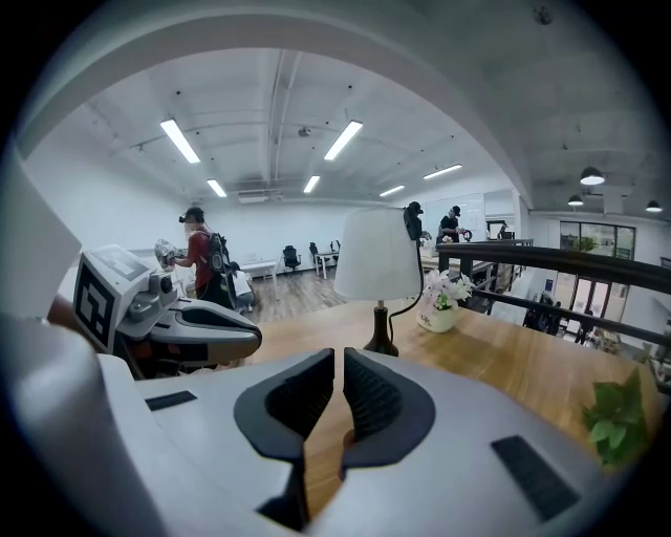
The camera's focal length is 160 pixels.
**What's the depth to the lamp @ (379, 258)? Tell me briefly.**
Around 0.9 feet.

**depth of the point at (285, 181)
Answer in a sentence.**
The point at (285, 181) sits about 17.0 feet away.

**Tell me the distance from the camera to the point at (195, 334). Tell me briefly.**
0.3 feet, roughly.

**How much further away from here is the point at (297, 279) than the point at (342, 357)? Answer in a sentence.**
The gap is 15.8 feet.

**Looking at this photo, what's the depth of the point at (207, 203)? Tell me briefly.**
About 15.4 feet.

